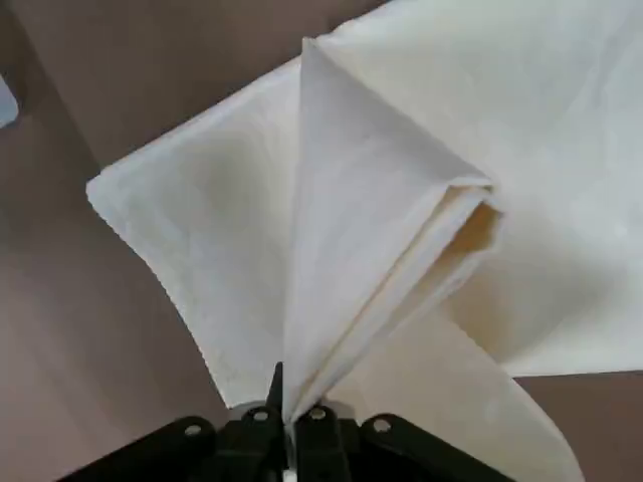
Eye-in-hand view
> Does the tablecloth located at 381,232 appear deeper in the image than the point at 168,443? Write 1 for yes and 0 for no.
1
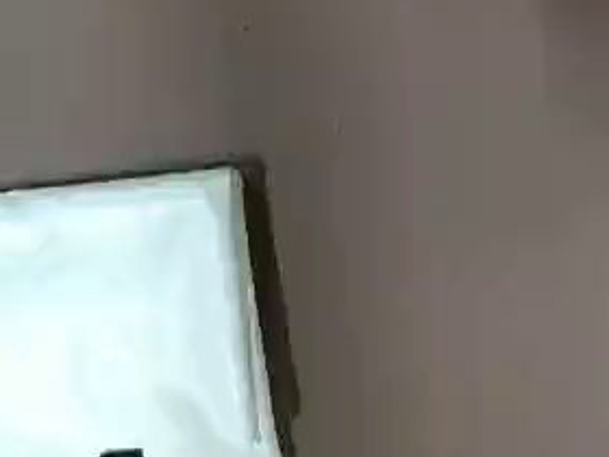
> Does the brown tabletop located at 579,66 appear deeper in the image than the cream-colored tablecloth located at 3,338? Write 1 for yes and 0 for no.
0
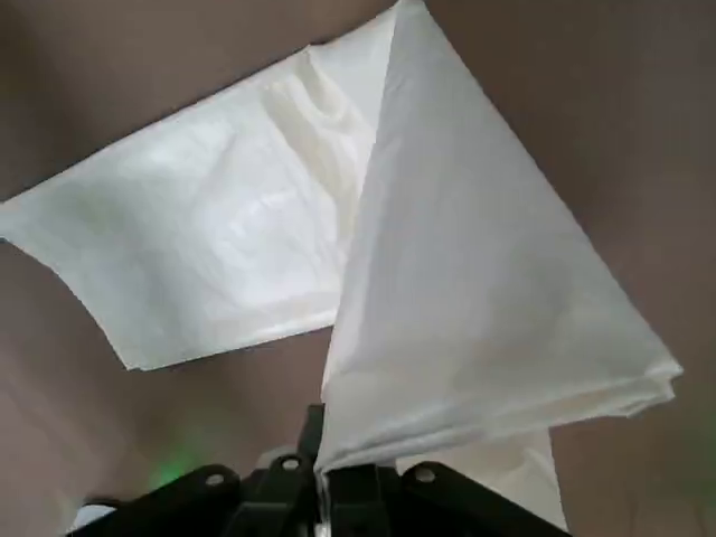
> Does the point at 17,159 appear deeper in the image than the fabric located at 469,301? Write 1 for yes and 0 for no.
1
